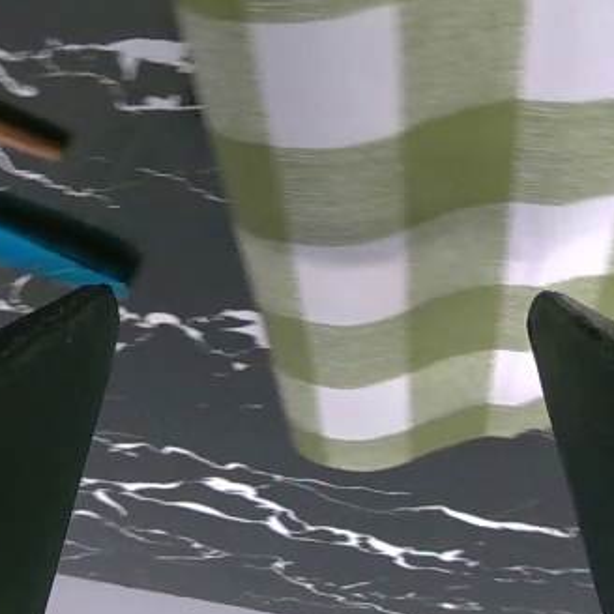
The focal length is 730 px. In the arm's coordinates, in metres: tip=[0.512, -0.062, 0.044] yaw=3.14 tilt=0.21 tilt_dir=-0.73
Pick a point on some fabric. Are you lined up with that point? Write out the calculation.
Fabric: at (568, 25)
Spot straight below the gripper: (328, 282)
Offset right in the image ~ 0.039 m
Offset up in the image ~ 0.055 m
Image right, in the arm's axes = (cos(yaw), sin(yaw)) = (cos(3.14), sin(3.14)) = (-1.000, 0.002)
Image up, in the arm's axes = (-sin(yaw), cos(yaw)) = (-0.002, -1.000)
Move = offset right * image right + offset up * image up = 0.039 * (-1.000, 0.002) + 0.055 * (-0.002, -1.000) = (-0.039, -0.055) m
Goal = tip + move = (0.512, -0.062) + (-0.039, -0.055) = (0.473, -0.117) m
Length of the move = sqrt((-0.039)**2 + (-0.055)**2) = 0.067 m
Lined up (within 0.02 m)? 0.067 >= 0.02, so no
